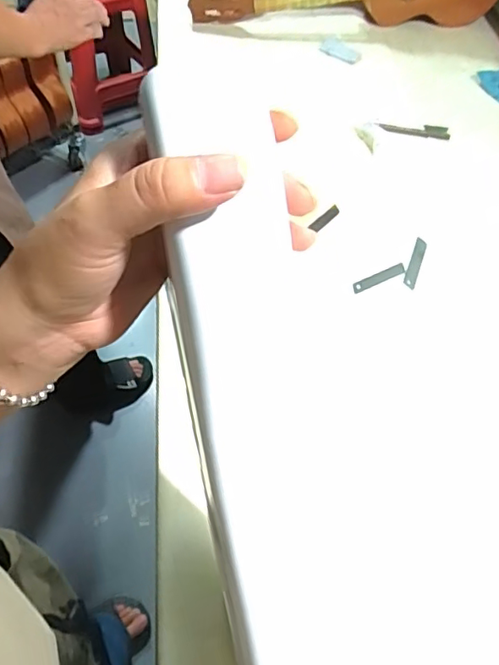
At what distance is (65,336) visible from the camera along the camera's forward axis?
0.214 m

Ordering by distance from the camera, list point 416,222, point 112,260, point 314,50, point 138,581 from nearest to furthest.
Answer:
point 112,260 < point 416,222 < point 314,50 < point 138,581

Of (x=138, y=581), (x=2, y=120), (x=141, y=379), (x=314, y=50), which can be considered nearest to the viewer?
(x=314, y=50)

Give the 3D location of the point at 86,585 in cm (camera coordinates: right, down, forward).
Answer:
(-34.2, 53.2, 111.5)

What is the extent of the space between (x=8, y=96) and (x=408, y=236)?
1.323 m

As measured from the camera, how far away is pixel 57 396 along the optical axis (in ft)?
4.435

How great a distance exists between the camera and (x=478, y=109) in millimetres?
939

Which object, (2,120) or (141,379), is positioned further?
(2,120)

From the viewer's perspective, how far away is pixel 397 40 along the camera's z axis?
3.509 feet

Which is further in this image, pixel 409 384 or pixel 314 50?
pixel 314 50

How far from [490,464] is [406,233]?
13.07 inches

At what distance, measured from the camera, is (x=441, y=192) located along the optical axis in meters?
0.804

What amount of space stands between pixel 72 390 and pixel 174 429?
2.852ft

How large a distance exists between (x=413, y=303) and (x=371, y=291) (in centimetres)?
5.5

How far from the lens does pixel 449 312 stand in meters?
0.688

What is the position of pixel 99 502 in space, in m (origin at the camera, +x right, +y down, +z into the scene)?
(-0.348, 0.394, 1.231)

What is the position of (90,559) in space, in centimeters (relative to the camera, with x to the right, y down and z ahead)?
(-34.4, 49.3, 115.2)

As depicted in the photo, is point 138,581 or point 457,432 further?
point 138,581

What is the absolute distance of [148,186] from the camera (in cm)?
16.4

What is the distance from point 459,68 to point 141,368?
3.249 ft

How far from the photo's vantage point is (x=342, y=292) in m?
0.677

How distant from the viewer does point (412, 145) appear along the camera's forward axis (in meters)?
0.860

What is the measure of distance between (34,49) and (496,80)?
2.660ft
